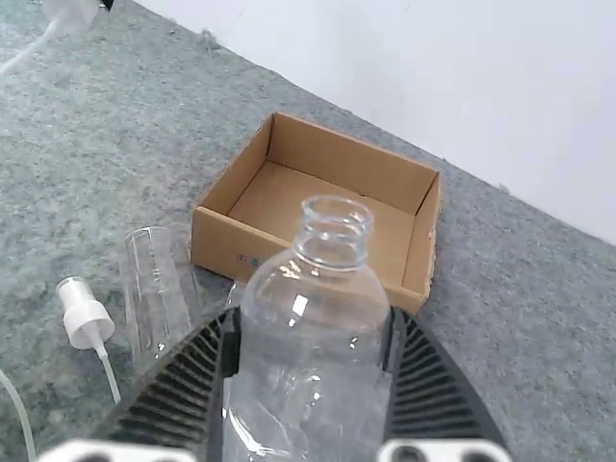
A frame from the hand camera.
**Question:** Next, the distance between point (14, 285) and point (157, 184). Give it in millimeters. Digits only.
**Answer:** 129

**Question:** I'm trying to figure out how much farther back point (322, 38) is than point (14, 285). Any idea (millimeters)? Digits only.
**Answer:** 248

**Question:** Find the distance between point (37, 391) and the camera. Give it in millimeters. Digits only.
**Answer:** 227

